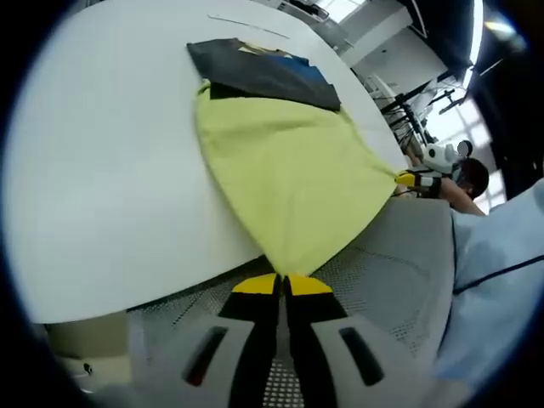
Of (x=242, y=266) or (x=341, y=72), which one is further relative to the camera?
(x=341, y=72)

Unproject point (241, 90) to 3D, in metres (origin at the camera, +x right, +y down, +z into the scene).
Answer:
(-0.051, -0.147, 0.204)

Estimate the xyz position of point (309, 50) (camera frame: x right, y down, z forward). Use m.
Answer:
(0.108, -0.538, 0.471)

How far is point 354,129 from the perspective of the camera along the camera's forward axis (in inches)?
14.23

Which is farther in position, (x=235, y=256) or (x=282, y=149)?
(x=282, y=149)

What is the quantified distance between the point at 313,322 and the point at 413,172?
0.430 m

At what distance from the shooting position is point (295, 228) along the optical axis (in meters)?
0.168

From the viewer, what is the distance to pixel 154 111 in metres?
0.150

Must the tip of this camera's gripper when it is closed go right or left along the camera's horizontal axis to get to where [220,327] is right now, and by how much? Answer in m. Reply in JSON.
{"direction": "left", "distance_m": 0.021}

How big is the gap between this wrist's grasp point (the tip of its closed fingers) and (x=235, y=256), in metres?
0.054

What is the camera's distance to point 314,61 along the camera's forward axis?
440 mm

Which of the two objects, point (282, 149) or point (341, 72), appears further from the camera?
point (341, 72)

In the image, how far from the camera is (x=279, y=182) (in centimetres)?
17.8

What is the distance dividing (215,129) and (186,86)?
10.1 centimetres

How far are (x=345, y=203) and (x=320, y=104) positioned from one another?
211 mm

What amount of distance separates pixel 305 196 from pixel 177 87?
8.62 inches

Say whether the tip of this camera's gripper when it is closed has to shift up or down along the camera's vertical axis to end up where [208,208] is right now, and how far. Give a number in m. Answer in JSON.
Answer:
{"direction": "up", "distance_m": 0.042}

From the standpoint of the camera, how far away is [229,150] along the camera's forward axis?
174mm

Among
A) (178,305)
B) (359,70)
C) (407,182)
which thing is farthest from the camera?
(359,70)

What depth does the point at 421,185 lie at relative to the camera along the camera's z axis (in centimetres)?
32.3

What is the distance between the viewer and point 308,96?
0.979ft

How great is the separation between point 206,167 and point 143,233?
0.092 meters

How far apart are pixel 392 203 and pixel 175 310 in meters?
0.356

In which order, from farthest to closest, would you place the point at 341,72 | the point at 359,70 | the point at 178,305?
the point at 359,70 → the point at 341,72 → the point at 178,305

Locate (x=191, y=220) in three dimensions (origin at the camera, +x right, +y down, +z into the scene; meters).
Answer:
(-0.081, 0.019, 0.149)

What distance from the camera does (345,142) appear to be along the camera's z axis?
0.300 m

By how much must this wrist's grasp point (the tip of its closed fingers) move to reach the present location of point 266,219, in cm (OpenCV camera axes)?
(-1.0, -3.2, 3.6)
